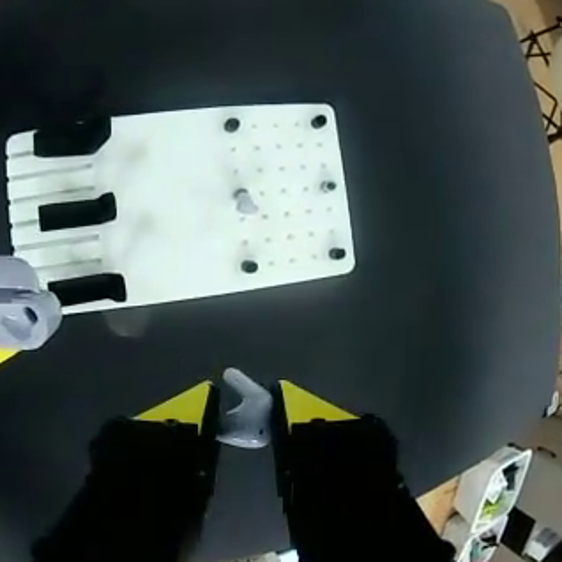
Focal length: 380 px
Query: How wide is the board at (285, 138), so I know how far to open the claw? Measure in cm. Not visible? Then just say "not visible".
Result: 15.7
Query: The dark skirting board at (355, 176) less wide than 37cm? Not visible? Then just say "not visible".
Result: not visible
